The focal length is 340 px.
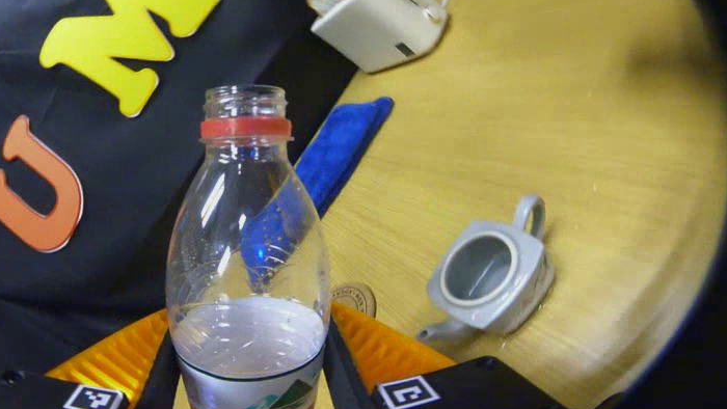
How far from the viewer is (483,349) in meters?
0.210

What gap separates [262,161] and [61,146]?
64.9cm

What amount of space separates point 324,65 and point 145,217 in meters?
0.499

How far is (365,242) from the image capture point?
1.292 ft

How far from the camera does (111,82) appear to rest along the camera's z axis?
1.412ft

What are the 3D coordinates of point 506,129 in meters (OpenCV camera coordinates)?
(0.158, -0.082, 0.323)

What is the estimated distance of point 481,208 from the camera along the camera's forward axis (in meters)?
0.301

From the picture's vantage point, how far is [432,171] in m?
0.380

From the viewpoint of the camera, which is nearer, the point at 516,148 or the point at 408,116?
the point at 516,148

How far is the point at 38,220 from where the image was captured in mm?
437

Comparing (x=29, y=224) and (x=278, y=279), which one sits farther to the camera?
(x=29, y=224)

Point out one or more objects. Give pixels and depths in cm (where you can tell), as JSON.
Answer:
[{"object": "coaster", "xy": [354, 298], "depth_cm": 34.2}, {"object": "lidless teapot", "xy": [491, 279]}, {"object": "water bottle", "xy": [248, 277]}, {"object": "worktop", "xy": [576, 101]}]

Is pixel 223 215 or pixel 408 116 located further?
pixel 408 116

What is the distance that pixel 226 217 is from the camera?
0.084 metres

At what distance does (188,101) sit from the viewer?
0.505 meters

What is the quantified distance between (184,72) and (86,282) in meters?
0.563

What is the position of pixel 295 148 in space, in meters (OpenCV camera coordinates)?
(-0.134, -0.126, 0.640)

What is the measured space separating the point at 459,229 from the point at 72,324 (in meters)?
0.862
